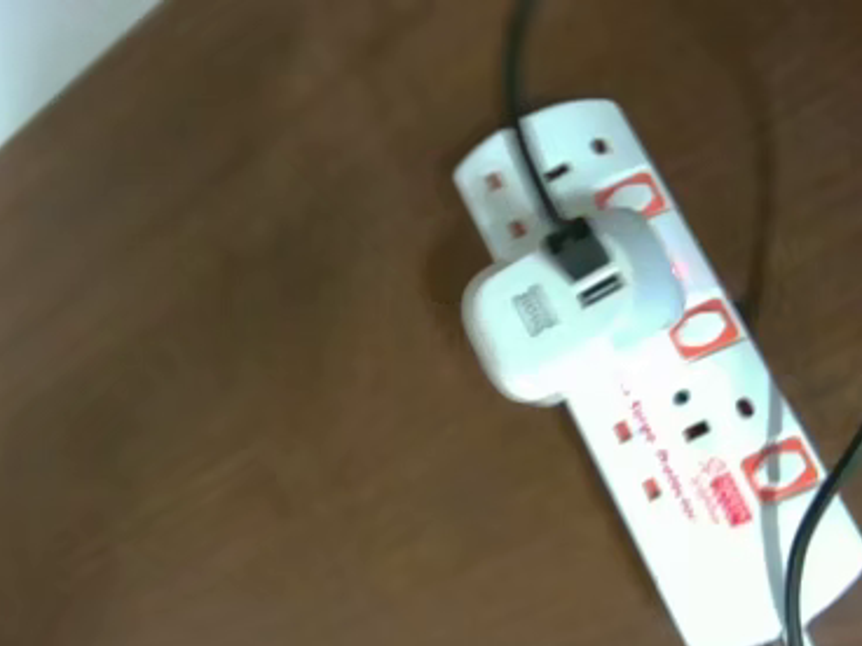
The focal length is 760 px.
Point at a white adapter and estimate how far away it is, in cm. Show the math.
Position in the image: (549, 319)
Edges: (479, 357), (669, 260)
Size in the image = √((669 − 479)² + (357 − 260)²) = 213 px
True size ≈ 6.9 cm
Depth = focal length × true size / size in the image = 760 × 6.9 / 213 = 24.6 cm
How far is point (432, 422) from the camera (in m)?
0.328
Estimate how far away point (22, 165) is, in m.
0.438
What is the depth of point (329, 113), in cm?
36.0
